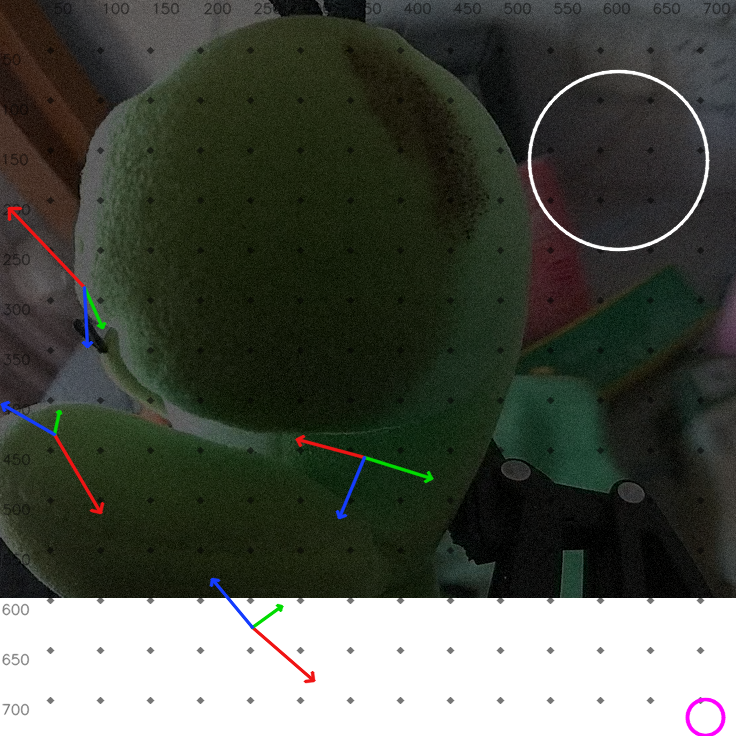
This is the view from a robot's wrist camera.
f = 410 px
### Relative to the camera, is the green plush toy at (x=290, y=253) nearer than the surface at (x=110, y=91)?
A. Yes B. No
A. Yes

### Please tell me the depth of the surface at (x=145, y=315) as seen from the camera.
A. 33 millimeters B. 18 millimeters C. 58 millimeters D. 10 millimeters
C. 58 millimeters

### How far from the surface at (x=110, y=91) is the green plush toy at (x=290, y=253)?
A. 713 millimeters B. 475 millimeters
A. 713 millimeters

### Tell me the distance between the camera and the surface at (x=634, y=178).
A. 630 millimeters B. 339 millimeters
B. 339 millimeters

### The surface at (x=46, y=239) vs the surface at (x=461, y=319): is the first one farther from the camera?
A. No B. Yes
B. Yes

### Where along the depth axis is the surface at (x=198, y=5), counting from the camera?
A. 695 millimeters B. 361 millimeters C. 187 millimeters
B. 361 millimeters

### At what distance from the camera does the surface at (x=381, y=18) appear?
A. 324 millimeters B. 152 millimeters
A. 324 millimeters

